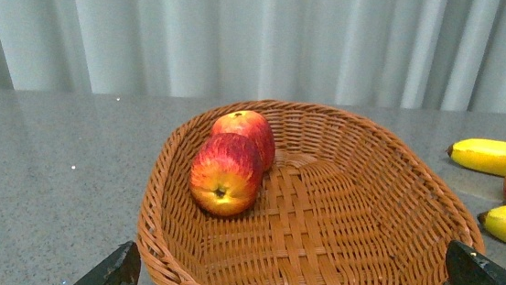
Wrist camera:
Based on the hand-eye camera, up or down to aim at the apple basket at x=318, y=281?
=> down
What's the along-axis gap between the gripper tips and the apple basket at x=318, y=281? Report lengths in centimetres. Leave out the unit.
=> 12
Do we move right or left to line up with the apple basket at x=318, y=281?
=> right
